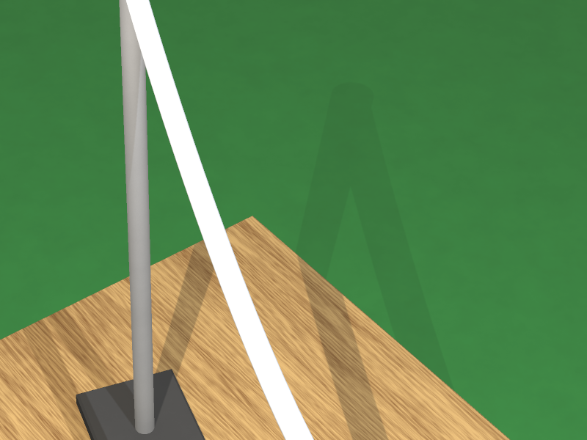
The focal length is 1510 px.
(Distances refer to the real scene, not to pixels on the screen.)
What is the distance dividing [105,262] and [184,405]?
1.285 meters

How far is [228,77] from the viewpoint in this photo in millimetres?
2862

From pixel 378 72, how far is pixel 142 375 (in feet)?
5.998

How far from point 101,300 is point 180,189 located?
4.294ft

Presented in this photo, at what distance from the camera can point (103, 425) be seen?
1182mm

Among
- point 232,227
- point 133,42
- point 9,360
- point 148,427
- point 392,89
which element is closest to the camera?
point 133,42

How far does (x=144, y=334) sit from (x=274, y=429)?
0.162 meters

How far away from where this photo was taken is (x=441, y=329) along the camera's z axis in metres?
2.383

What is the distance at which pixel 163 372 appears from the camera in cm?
122.7

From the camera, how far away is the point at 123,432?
1.178 metres

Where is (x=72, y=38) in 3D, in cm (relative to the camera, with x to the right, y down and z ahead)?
(-42.9, -35.2, 293.5)

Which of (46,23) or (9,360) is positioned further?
(46,23)

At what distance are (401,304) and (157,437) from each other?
1.277 metres

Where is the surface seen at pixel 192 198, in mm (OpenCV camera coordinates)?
(-58, -12, 870)

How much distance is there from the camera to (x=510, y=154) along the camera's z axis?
8.937 ft

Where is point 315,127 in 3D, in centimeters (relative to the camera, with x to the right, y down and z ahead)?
(3.9, -16.9, 275.8)

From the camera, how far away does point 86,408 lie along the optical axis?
3.918ft

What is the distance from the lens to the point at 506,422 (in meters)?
2.244

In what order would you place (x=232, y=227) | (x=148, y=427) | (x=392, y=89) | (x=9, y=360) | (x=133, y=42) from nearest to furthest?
1. (x=133, y=42)
2. (x=148, y=427)
3. (x=9, y=360)
4. (x=232, y=227)
5. (x=392, y=89)

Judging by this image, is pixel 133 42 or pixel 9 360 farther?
pixel 9 360

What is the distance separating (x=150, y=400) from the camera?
1155mm

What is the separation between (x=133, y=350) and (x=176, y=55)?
1837 mm

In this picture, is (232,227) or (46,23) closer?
(232,227)
